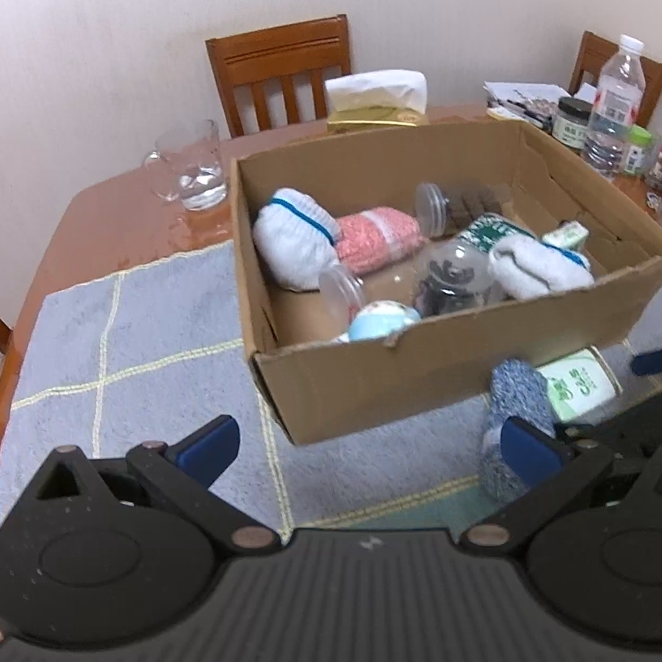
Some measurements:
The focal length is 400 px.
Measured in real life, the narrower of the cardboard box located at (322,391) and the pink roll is the pink roll.
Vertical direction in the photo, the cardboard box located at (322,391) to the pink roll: up.
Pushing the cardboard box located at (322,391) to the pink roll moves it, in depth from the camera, farther
